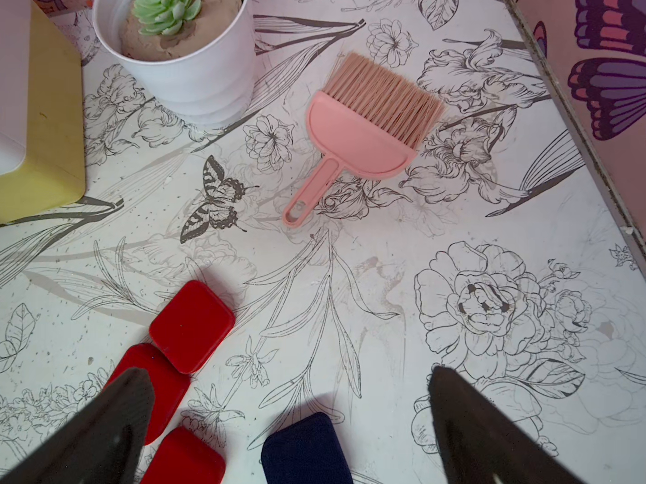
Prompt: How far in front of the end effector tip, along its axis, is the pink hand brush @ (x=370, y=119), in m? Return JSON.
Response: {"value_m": 0.264}

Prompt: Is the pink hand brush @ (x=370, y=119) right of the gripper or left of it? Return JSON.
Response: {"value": "right"}

